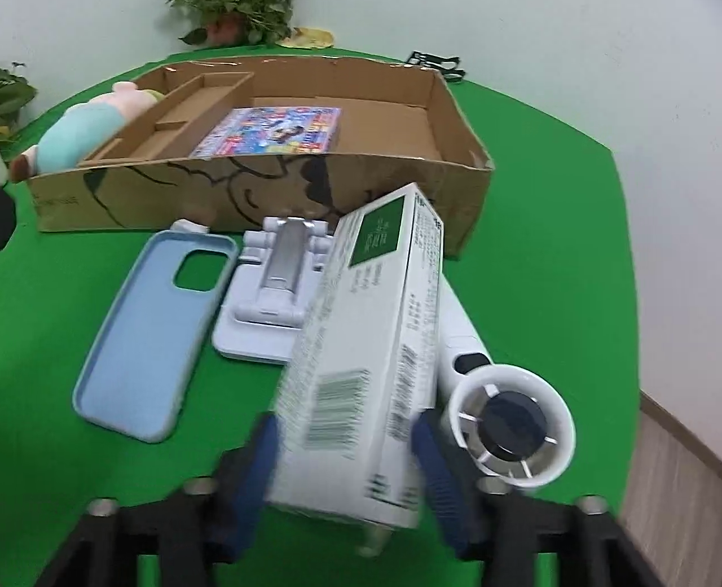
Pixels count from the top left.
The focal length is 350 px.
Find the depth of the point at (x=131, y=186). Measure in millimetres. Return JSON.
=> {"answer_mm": 242}
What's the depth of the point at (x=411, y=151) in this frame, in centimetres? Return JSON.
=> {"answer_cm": 38.8}
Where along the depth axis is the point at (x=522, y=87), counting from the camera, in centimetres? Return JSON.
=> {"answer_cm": 80.4}
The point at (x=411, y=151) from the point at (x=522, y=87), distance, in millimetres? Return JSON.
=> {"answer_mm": 729}
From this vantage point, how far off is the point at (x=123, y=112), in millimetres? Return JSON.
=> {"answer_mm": 265}
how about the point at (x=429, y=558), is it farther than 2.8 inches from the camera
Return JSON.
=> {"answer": true}
